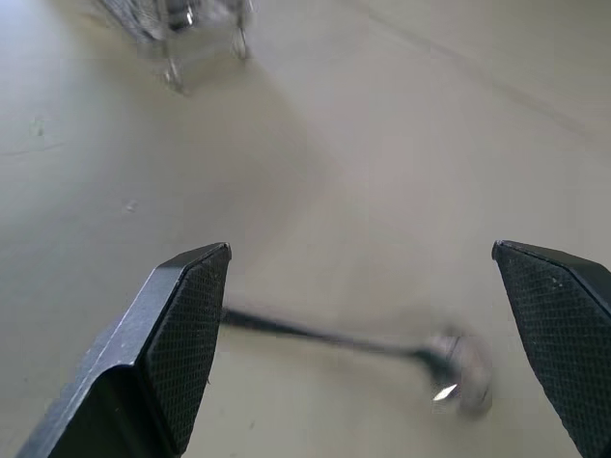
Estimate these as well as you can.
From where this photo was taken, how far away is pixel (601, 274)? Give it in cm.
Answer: 7.4 cm
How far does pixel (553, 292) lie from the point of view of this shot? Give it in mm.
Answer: 79 mm
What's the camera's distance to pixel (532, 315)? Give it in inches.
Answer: 3.4 in
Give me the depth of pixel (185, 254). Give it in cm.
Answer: 9.2 cm
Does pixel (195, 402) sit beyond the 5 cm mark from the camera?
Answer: yes
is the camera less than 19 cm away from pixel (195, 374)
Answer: yes
